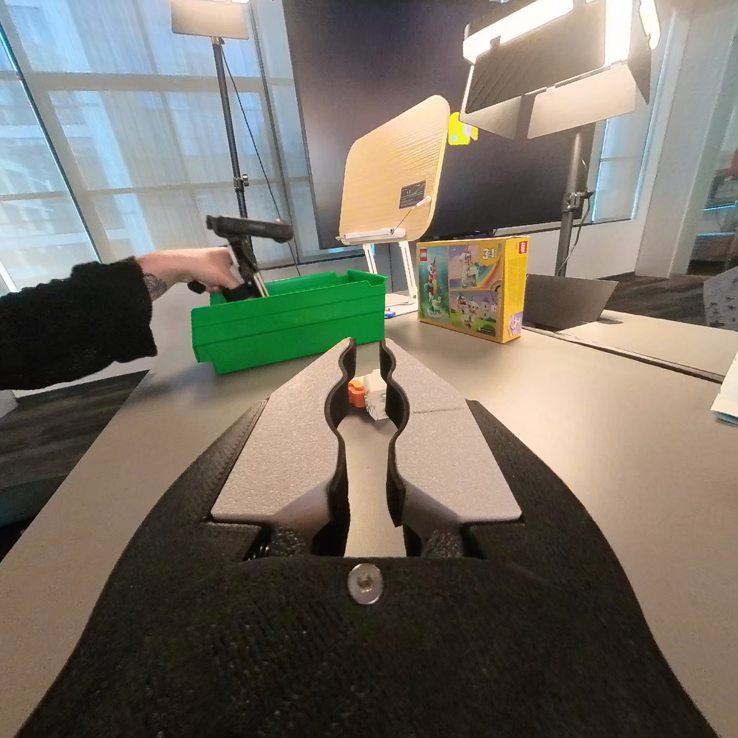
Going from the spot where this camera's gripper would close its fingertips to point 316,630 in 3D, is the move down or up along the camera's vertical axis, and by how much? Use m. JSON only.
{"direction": "down", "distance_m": 0.052}

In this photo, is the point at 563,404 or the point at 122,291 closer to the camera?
the point at 563,404

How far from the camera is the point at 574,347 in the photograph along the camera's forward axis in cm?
40.9

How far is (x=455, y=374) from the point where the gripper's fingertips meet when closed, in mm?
244

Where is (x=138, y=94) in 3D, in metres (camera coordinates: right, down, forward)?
(-1.622, -1.934, 2.183)

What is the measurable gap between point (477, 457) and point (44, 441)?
2.689m

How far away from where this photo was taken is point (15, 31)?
191.5 centimetres

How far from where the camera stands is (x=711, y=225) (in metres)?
4.061

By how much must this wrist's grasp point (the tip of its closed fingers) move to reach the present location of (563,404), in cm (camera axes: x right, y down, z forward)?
(18.3, 4.7, 13.8)

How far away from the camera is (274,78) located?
2.406 metres

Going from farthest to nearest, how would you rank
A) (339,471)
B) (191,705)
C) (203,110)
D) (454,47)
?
1. (203,110)
2. (454,47)
3. (339,471)
4. (191,705)

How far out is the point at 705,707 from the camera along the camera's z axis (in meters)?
0.109

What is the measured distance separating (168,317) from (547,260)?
4077 millimetres

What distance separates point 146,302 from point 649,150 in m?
5.599

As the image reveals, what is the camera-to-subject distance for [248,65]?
7.649 feet

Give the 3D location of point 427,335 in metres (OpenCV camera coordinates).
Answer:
(0.099, -0.056, 0.521)

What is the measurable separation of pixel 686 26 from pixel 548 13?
536.6 cm

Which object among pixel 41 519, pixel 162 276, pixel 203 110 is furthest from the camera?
pixel 203 110

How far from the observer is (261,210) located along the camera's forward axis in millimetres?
2675

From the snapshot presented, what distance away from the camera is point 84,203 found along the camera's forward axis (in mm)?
2301

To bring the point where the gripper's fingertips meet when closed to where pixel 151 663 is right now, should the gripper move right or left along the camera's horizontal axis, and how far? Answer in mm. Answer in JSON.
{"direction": "left", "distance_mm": 29}

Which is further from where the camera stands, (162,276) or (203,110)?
(203,110)

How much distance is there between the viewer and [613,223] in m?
3.974

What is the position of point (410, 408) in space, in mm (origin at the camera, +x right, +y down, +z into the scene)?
(13, 12, 93)

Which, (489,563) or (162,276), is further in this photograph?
(162,276)

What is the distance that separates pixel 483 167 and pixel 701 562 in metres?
1.965

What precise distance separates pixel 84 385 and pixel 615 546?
3559 mm
